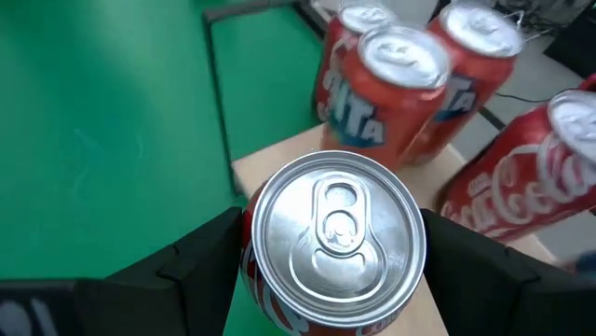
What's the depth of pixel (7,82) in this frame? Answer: 33.2 centimetres
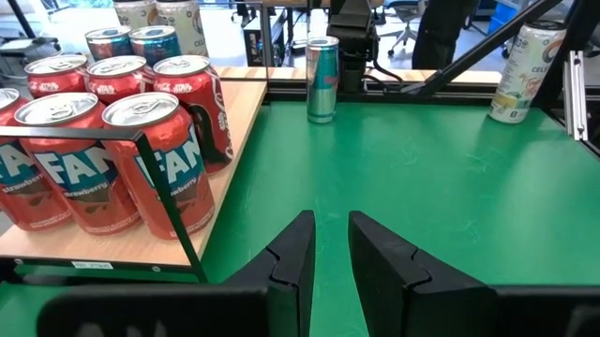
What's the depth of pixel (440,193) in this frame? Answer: 40.8 centimetres
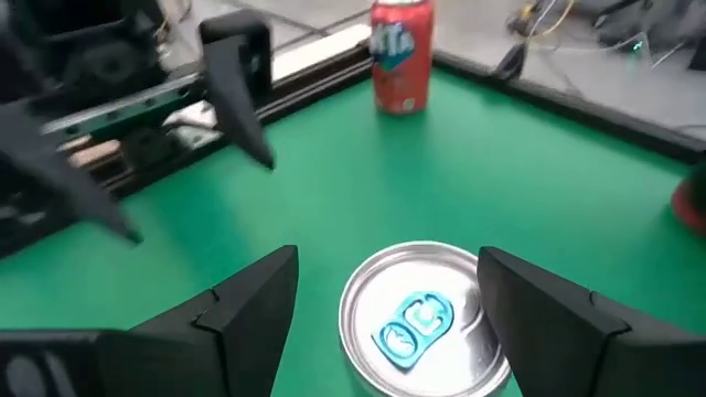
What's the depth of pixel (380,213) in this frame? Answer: 30.0 centimetres
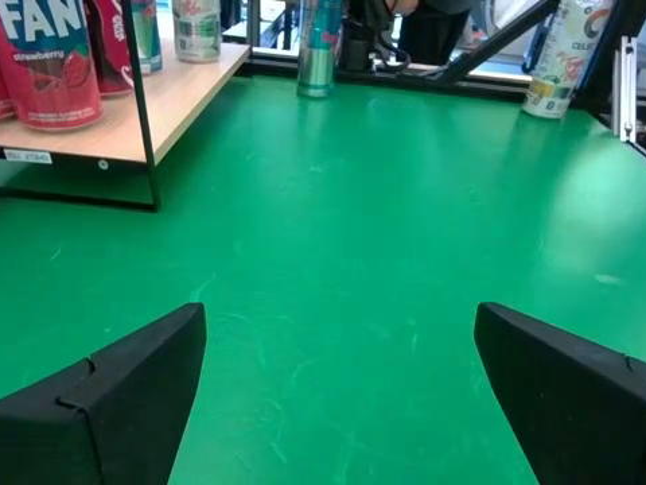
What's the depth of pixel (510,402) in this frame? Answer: 9.4 centimetres
